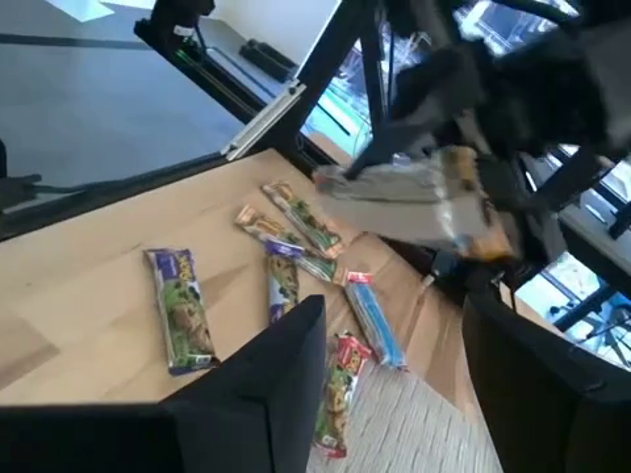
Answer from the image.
| farther target (the surface at (602, 266), the surface at (347, 318)) | The surface at (602, 266). |
| farther target (the surface at (155, 283), the surface at (565, 235)) | The surface at (565, 235). |
| farther target (the surface at (103, 20), the surface at (184, 296)) | The surface at (103, 20). |
| d(the surface at (330, 448), the surface at (602, 266)) | 810 millimeters. |
